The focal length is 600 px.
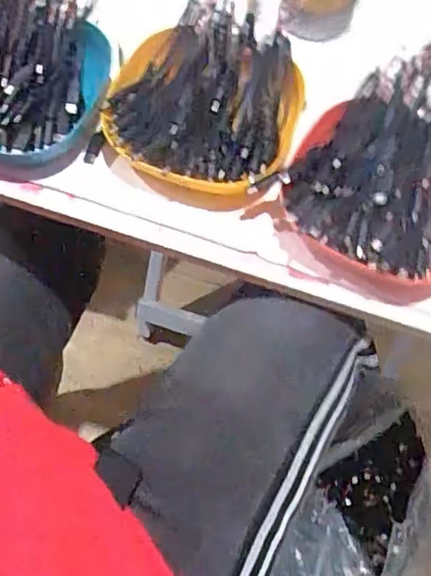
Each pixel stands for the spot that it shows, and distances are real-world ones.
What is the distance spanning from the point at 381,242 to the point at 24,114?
26.4 cm

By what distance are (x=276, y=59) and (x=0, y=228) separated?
0.881 ft

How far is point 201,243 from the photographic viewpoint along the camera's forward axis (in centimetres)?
43.1

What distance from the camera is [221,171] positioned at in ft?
1.42

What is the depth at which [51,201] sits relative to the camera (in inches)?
17.34

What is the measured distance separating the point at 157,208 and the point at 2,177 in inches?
4.71

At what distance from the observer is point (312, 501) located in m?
0.68

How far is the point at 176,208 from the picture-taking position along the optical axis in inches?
17.24

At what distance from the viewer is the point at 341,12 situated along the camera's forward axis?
0.50 meters

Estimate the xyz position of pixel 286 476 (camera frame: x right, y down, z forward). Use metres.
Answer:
(0.049, 0.131, 0.411)

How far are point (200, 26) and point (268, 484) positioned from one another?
1.139 ft

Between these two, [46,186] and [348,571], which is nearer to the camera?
[46,186]

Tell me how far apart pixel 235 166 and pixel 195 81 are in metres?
0.07

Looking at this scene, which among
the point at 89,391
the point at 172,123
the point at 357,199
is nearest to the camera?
the point at 357,199

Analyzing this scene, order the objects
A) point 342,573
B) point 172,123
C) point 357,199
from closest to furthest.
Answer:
point 357,199
point 172,123
point 342,573

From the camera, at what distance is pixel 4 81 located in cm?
44.4

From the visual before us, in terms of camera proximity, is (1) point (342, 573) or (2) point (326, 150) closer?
(2) point (326, 150)

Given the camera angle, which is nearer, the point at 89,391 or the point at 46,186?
the point at 46,186

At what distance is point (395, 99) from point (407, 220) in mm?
86

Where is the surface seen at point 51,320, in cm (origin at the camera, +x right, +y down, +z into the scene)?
(-15.7, 3.2, 57.4)

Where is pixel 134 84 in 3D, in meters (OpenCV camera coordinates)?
(-0.060, -0.150, 0.451)

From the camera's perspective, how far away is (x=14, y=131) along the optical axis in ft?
1.43

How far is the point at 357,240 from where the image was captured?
0.40m
